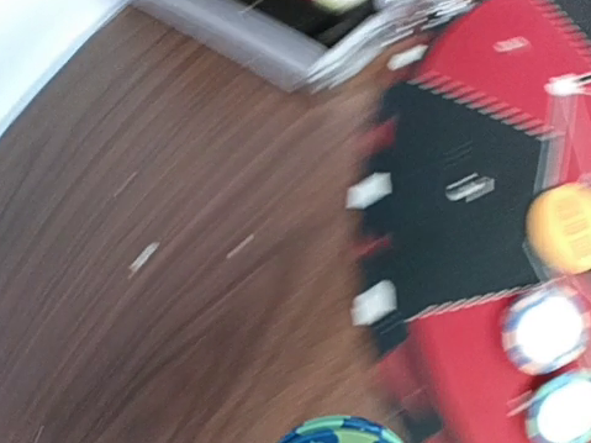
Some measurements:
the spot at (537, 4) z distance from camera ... 10 in
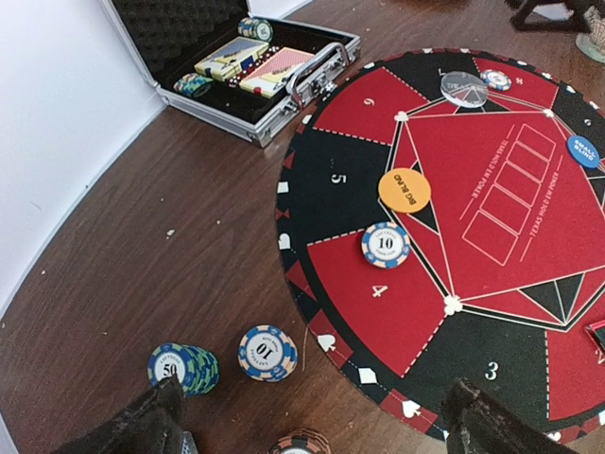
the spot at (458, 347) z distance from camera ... 9 in
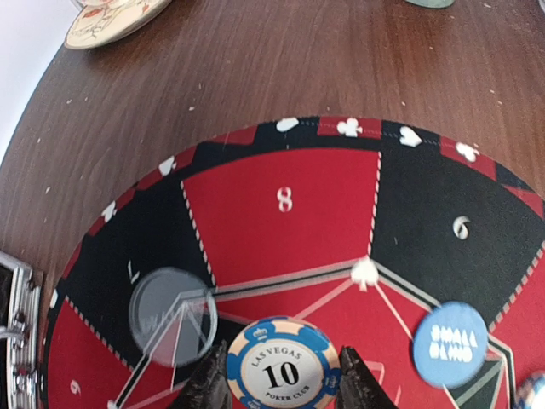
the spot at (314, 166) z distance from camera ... 7 in
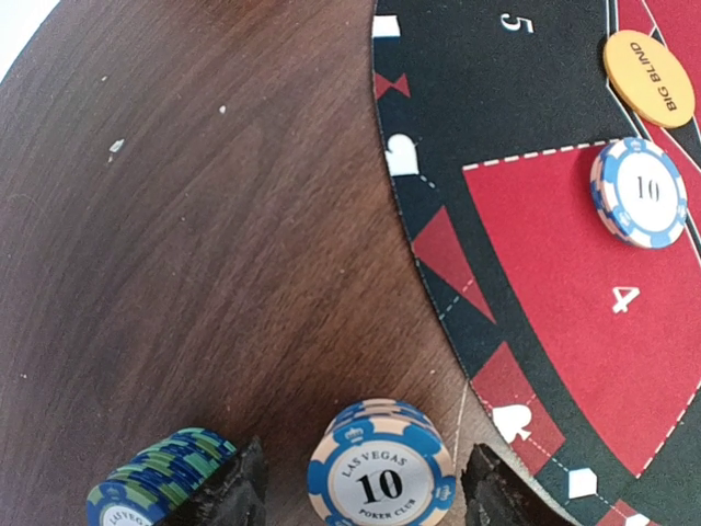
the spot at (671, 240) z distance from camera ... 4 in
